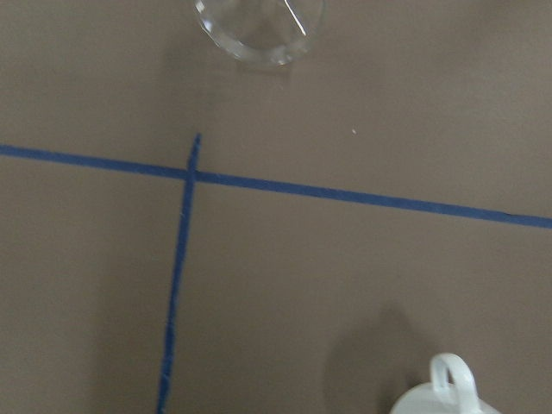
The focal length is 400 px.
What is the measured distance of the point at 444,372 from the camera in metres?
0.33

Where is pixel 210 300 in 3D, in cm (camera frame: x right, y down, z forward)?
(-6.0, 8.3, 36.5)

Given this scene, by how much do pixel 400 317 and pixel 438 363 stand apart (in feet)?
0.17

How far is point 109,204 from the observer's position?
37.3cm

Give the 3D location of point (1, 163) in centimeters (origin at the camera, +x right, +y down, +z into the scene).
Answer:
(-25.9, -4.3, 37.7)

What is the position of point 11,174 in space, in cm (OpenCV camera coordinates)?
(-24.9, -3.3, 37.6)

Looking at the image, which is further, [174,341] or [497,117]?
[497,117]

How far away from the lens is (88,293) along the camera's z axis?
1.195 ft

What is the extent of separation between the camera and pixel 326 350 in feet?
1.19

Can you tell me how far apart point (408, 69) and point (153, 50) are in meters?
0.25

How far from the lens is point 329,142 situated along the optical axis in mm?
382

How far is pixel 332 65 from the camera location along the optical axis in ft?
1.28

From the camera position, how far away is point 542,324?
0.37 m

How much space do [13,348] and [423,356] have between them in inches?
14.49

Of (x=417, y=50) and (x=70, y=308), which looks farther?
(x=417, y=50)

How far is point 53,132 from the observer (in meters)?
0.38

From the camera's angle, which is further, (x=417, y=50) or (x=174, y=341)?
(x=417, y=50)

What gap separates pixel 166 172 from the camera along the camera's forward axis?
0.38 m

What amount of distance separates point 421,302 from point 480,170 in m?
0.14

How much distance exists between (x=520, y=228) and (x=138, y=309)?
0.36m

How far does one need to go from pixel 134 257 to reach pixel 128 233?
0.91 inches
